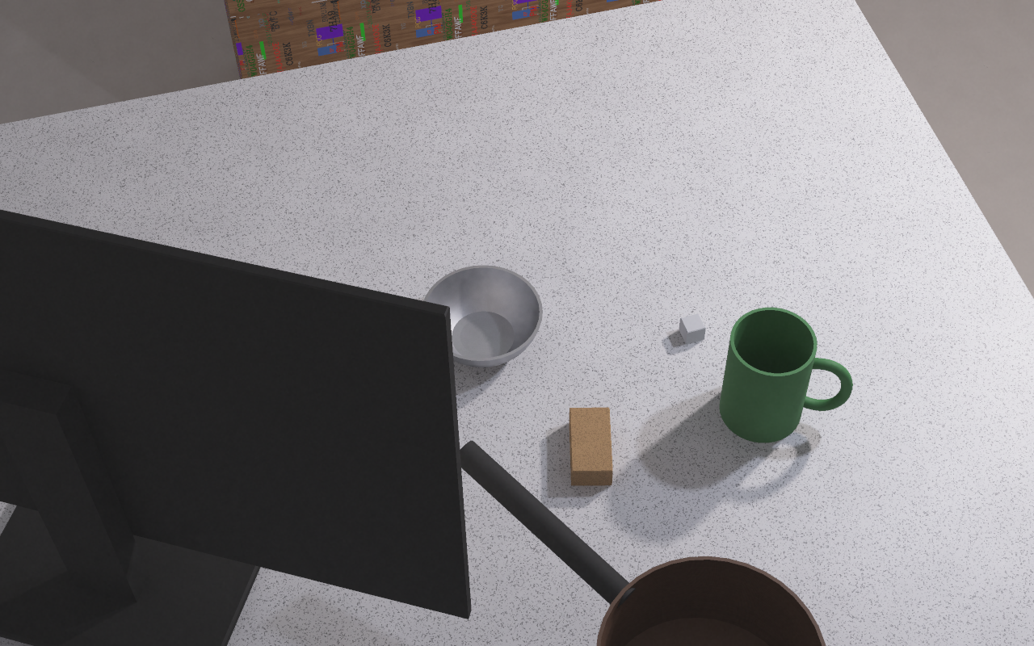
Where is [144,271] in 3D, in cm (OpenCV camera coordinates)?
(-22.4, -3.1, 94.0)

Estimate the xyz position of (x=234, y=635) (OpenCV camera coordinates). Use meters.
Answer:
(-0.228, 0.253, 1.262)

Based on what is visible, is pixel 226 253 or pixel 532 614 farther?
pixel 226 253

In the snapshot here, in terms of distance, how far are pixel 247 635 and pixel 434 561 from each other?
221 millimetres

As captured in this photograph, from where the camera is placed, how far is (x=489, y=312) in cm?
145.6

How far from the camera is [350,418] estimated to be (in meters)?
1.007

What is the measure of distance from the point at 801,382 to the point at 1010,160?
5.197 feet

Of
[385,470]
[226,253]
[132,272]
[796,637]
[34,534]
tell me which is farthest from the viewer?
[226,253]

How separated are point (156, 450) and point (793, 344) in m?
0.557

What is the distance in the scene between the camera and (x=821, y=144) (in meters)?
1.589

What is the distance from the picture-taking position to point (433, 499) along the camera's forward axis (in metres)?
1.059

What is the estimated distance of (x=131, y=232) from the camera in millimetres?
1527

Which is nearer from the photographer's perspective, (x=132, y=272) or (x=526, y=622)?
(x=132, y=272)

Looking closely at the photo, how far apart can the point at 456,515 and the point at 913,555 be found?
1.450ft

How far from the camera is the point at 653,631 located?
1256 millimetres

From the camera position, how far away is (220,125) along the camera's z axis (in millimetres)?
1615

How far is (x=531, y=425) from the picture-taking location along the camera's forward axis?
4.541ft

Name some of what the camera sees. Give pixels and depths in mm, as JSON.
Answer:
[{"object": "block", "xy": [691, 329], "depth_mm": 1425}, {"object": "box", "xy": [590, 446], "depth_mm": 1341}]
